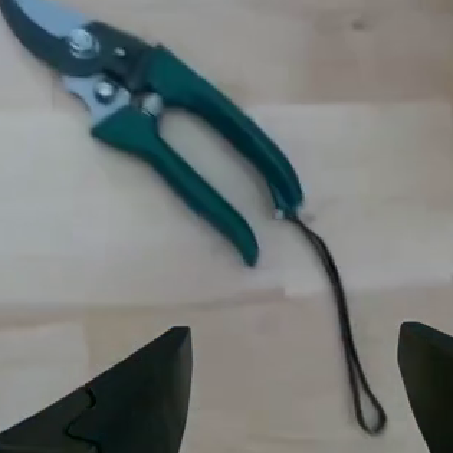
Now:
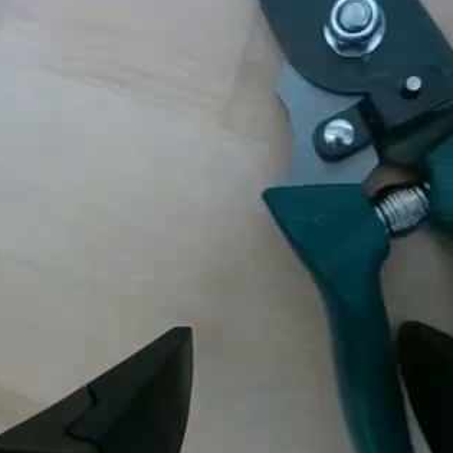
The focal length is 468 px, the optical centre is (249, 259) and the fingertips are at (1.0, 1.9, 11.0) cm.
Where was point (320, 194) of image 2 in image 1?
[114, 116]
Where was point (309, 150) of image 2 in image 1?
[96, 103]
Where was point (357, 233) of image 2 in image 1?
[140, 124]
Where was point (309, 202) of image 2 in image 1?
[111, 122]
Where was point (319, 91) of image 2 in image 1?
[84, 77]
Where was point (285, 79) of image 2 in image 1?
[66, 81]
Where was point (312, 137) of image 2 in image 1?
[94, 96]
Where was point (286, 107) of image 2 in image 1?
[75, 87]
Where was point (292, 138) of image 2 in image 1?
[85, 103]
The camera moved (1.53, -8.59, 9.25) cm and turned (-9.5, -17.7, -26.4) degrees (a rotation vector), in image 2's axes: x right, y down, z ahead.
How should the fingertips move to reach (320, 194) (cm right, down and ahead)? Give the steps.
Same point in image 1: (114, 116)
Lens distortion: small
With the camera's turn undone = (114, 116) rotated by (9.5, 17.7, 26.4) degrees = (353, 16)
Parallax in y = 16 − 194 = -178 px
Pixels from centre = 16 − 259 = -243 px
Depth = (focal length × move down − pixels from centre × move ahead) / parallax = (468 × (-8.59) − (-243) × 9.25) / (-178) = (-4020.12 − (-2247.75)) / (-178) = -1772.37 / (-178) = 10.0 cm
Right of the camera = (x − centre x) × depth / focal length = (320 − 249) × 10.0 / 468 = 1.5 cm
Down from the camera = (y − centre y) × depth / focal length = (194 − 259) × 10.0 / 468 = -1.4 cm
Offset = (right, down, depth) − fingertips = (1.5, -1.4, 10.0) − (1.0, 1.9, 11.0) = (0.5, -3.3, -1.0) cm
Would the fingertips close on that exact spot? no
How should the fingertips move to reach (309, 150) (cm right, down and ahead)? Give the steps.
Same point in image 1: (96, 103)
Lens distortion: small
With the camera's turn undone = (96, 103) rotated by (9.5, 17.7, 26.4) degrees = (342, -4)
Parallax in y = -4 − 150 = -154 px
Pixels from centre = -4 − 259 = -263 px
Depth = (focal length × move down − pixels from centre × move ahead) / parallax = (468 × (-8.59) − (-263) × 9.25) / (-154) = (-4020.12 − (-2432.75)) / (-154) = -1587.37 / (-154) = 10.3 cm
Right of the camera = (x − centre x) × depth / focal length = (309 − 249) × 10.3 / 468 = 1.3 cm
Down from the camera = (y − centre y) × depth / focal length = (150 − 259) × 10.3 / 468 = -2.4 cm
Offset = (right, down, depth) − fingertips = (1.3, -2.4, 10.3) − (1.0, 1.9, 11.0) = (0.3, -4.3, -0.7) cm
Would the fingertips close on that exact spot? no
